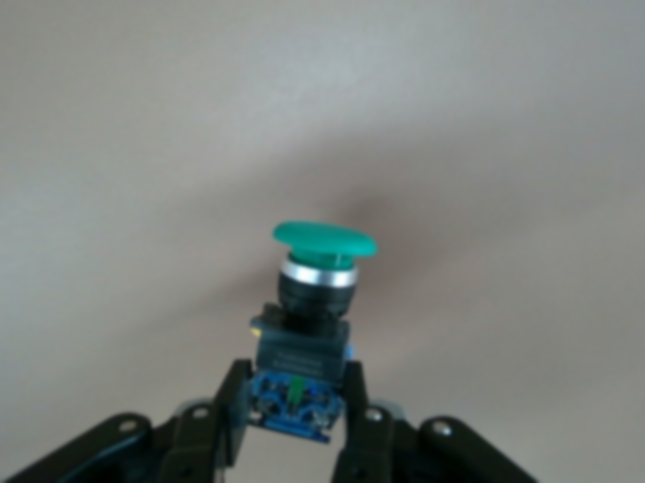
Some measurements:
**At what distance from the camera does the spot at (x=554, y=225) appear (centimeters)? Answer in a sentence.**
It's roughly 28.7 centimeters from the lens.

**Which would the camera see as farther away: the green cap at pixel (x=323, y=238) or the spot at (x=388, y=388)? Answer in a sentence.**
That would be the spot at (x=388, y=388).

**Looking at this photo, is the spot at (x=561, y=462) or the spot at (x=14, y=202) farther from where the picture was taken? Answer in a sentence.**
The spot at (x=561, y=462) is deeper.

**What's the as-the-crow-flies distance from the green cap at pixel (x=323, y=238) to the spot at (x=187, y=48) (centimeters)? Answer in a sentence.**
They're about 19.9 centimeters apart.

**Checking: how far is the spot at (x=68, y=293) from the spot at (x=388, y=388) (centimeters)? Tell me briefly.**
27.5 centimeters

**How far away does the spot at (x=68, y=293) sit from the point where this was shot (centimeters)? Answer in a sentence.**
I'd estimate 31.4 centimeters.

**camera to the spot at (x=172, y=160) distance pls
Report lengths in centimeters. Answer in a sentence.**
The spot at (x=172, y=160) sits about 28.1 centimeters away.

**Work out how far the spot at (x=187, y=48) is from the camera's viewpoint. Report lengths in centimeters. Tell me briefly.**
Close to 26.0 centimeters.

